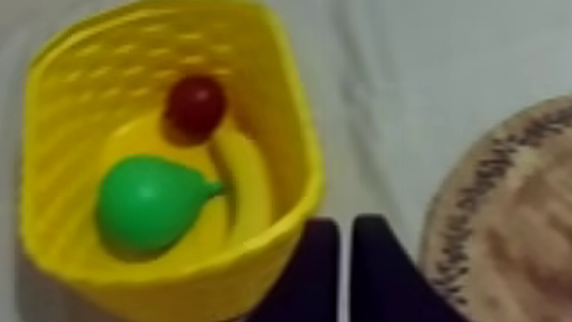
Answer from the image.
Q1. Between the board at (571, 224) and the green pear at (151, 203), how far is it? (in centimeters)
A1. I'd say 29.8 cm.

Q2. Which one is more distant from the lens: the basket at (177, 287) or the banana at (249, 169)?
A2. The banana.

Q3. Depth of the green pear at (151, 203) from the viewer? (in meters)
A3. Maybe 0.447 m.

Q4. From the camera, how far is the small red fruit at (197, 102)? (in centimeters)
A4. Approximately 52.7 cm.

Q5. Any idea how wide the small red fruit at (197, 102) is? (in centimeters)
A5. That'd be about 4.6 cm.

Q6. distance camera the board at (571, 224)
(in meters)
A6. It's roughly 0.477 m from the lens.

